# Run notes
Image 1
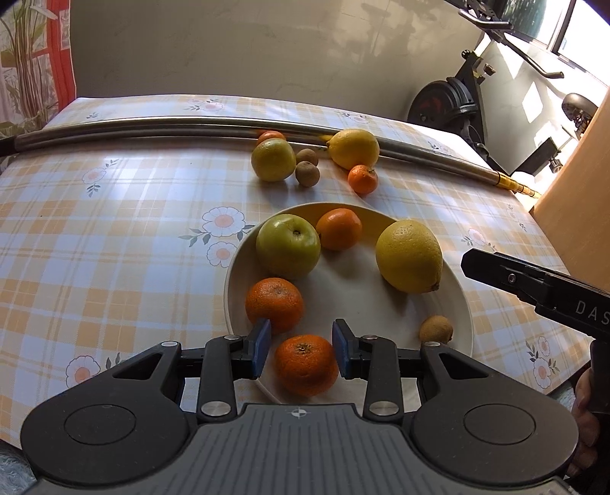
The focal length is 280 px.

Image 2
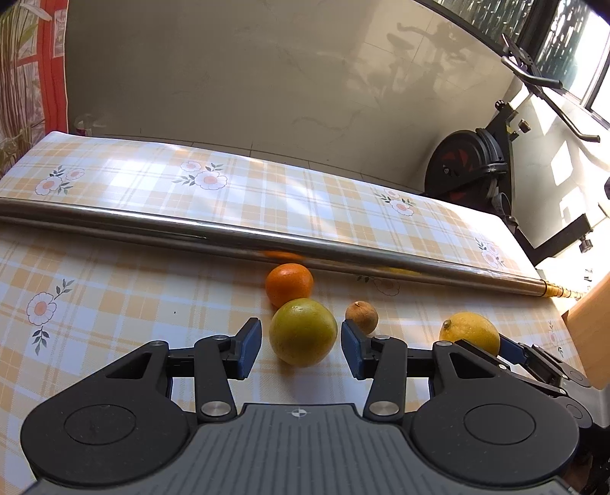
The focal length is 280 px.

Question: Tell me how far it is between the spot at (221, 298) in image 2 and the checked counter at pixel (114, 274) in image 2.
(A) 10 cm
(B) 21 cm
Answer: A

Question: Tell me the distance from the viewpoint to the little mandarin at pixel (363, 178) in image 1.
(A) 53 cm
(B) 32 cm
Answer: B

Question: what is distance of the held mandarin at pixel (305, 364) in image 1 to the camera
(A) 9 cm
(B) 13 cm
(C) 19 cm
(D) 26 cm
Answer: B

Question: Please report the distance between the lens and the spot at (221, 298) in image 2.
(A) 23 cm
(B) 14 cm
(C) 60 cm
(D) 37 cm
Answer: A

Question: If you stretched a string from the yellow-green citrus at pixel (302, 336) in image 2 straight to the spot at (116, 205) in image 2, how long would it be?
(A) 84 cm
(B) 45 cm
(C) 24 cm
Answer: C

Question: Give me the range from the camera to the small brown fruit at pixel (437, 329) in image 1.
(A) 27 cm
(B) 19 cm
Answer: B

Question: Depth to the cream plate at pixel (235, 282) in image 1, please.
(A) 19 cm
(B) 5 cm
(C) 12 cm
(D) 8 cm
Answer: A

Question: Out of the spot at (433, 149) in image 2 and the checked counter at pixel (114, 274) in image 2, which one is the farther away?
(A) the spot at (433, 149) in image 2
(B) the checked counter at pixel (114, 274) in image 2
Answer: A

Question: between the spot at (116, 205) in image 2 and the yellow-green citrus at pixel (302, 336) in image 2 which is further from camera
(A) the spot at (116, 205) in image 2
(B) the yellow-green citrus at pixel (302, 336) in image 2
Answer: A

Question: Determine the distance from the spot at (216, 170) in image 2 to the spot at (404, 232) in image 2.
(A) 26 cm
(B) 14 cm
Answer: A

